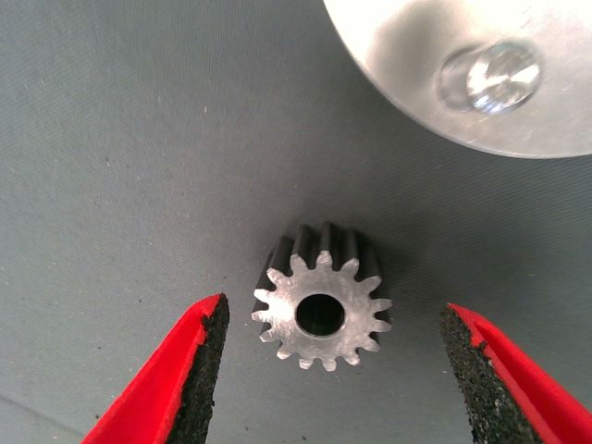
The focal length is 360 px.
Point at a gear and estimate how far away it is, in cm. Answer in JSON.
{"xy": [315, 305], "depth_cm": 11.2}
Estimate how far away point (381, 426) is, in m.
0.150
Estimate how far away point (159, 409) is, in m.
0.061
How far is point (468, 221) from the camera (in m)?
0.117
